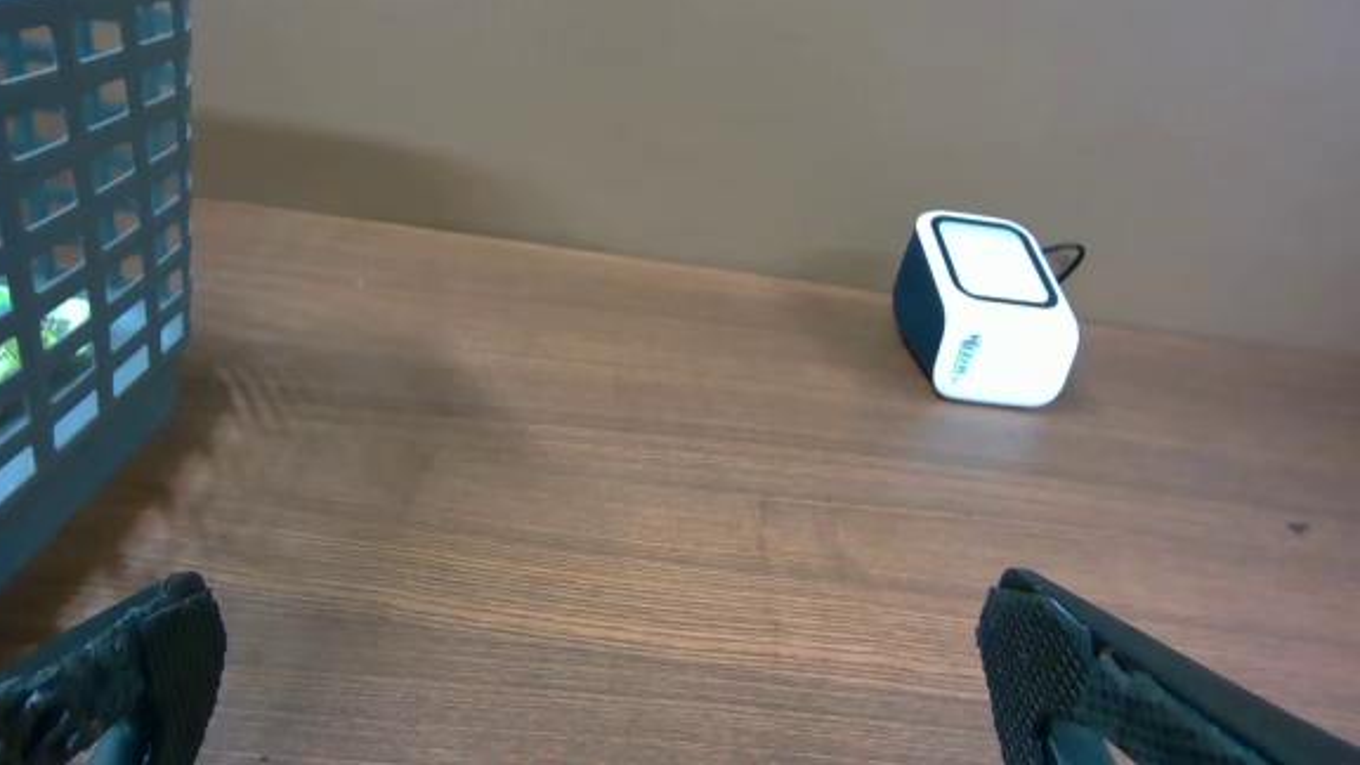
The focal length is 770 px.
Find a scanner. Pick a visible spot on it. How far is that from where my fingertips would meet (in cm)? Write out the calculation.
Where the fingertips would meet: at (599, 613), depth ≈ 9.5 cm
Scanner: at (988, 308), depth ≈ 47.7 cm
Forward = object depth - fingertip depth = 47.7 - 9.5 = 38.2 cm
Right of the fingertips ≈ 23.9 cm
Down from the fingertips ≈ -5.5 cm
Total distance = sqrt(forward^2 + right^2 + down^2) = sqrt(38.2^2 + 23.9^2 + (-5.5)^2) = 45.4 cm
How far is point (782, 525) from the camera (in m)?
0.370
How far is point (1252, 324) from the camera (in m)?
0.639
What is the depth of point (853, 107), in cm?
56.7
